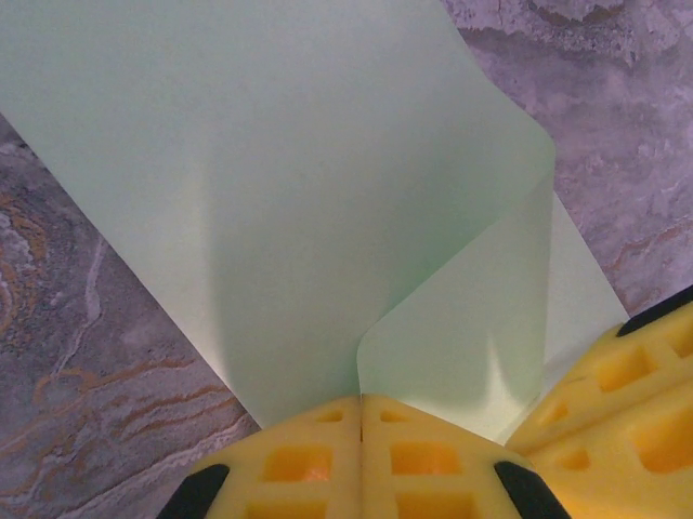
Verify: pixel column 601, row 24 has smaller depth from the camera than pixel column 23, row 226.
no
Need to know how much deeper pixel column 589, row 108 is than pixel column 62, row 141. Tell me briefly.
by 1.9 in
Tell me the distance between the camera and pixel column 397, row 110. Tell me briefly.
4.0 in.
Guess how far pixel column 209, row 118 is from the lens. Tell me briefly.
About 3.5 in from the camera.
